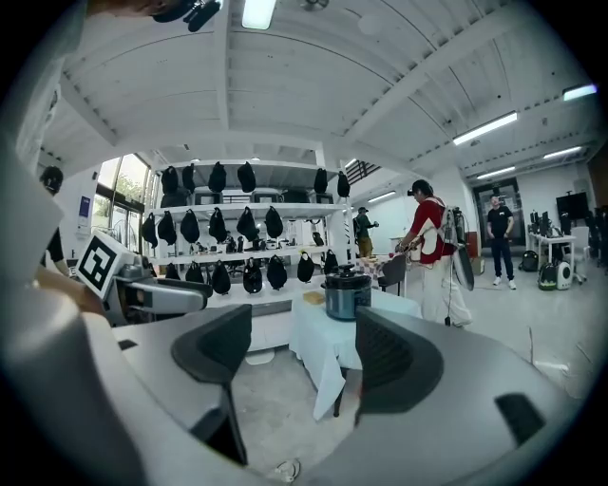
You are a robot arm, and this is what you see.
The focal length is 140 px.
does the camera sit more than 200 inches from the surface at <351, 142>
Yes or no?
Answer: No.
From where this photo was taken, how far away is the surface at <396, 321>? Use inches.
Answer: Maybe 2.2 inches.
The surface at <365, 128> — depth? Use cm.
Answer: Looks like 178.0 centimetres.
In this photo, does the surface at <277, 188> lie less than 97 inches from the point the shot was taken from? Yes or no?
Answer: Yes.
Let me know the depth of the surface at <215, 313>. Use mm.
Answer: I'd estimate 65 millimetres.
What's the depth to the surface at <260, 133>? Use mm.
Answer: Roughly 1739 millimetres from the viewpoint.
